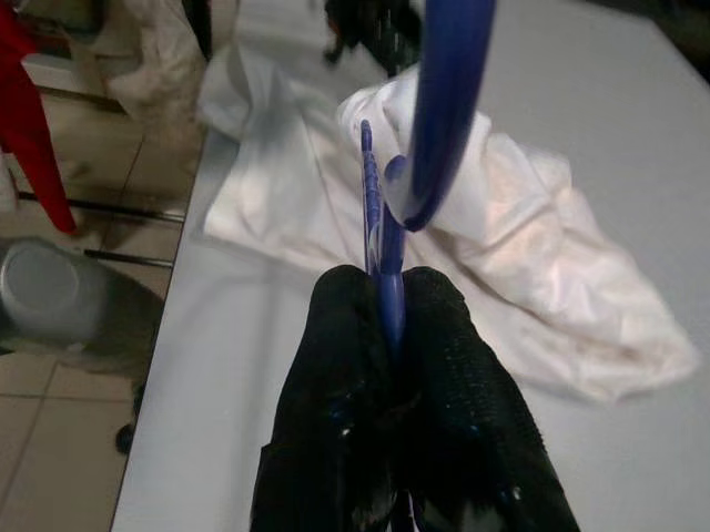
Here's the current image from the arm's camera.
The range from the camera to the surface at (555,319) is 29.9 centimeters.
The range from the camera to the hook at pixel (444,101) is 5.9 centimeters.
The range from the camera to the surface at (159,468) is 21.3 centimeters.
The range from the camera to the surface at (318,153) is 35.4 centimeters.
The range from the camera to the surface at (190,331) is 25.4 centimeters.
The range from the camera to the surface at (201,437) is 22.4 centimeters.
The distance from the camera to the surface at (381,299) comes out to 7.8 centimeters.
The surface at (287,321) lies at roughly 26.9 centimeters from the camera.
